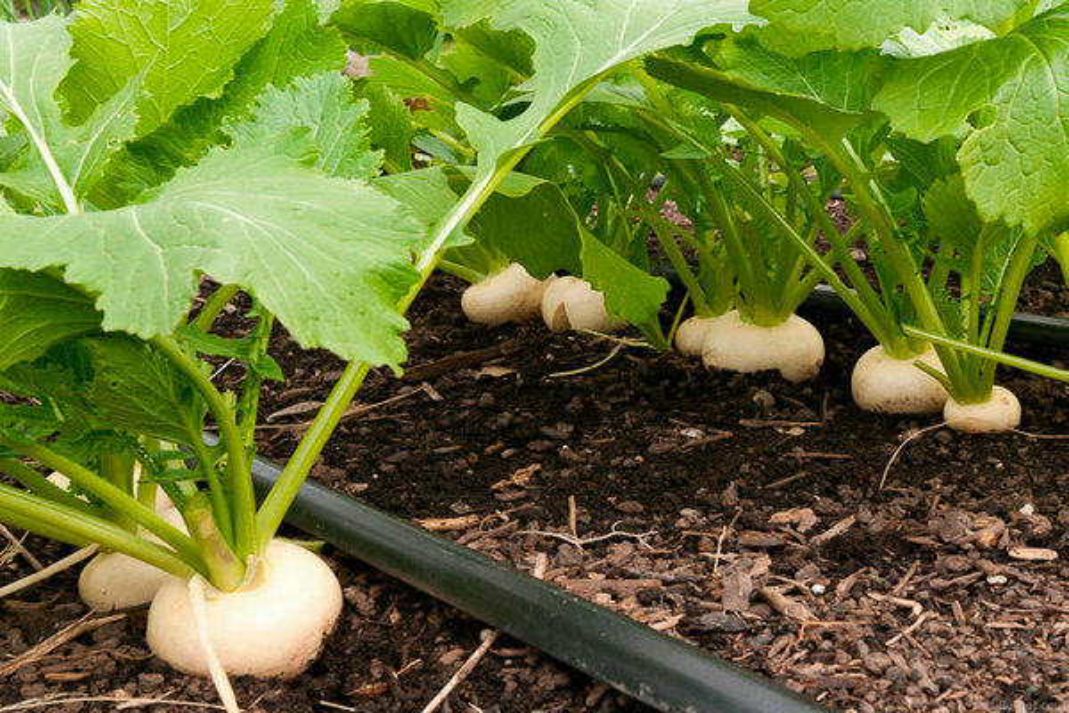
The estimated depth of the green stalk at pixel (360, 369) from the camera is 66.6 centimeters.
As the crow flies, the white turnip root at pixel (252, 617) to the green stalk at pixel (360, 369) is 10.3 centimeters.
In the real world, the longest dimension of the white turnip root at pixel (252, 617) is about 7.6 centimeters.
